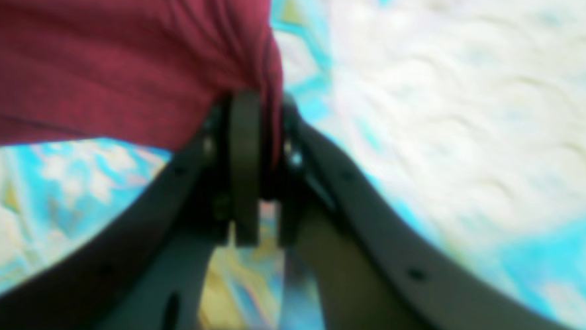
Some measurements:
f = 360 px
viewer distance to pixel <427, 135>	14.9 cm.
pixel <331, 110> depth value	15.4 cm.
pixel <317, 176> / pixel <431, 146> distance	8.0 cm.
pixel <431, 146> depth	14.9 cm.
d(pixel <427, 135>, pixel <251, 154>)	8.5 cm.
real distance pixel <331, 110> to pixel <59, 46>	13.5 cm.
pixel <378, 50> camera distance	15.1 cm.
